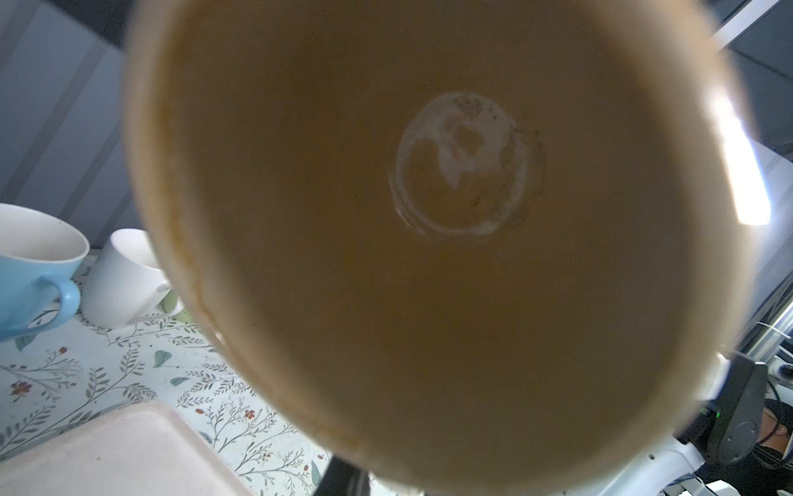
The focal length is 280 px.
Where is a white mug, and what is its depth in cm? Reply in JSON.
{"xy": [128, 284], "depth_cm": 32.5}
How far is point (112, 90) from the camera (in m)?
0.360
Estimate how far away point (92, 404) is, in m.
0.280
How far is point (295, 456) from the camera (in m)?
0.383
